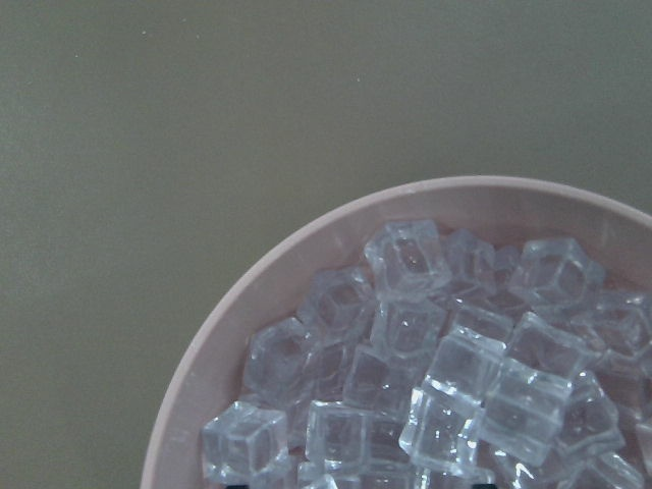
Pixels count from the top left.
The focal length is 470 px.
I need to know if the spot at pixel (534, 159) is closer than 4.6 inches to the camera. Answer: no
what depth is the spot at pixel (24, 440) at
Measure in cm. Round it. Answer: 24 centimeters
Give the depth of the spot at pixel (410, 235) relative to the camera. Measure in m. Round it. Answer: 0.18 meters
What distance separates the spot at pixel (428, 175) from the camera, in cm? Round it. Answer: 25 centimeters
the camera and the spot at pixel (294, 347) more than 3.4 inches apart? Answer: yes
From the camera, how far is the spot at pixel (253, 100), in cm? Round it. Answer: 27 centimeters
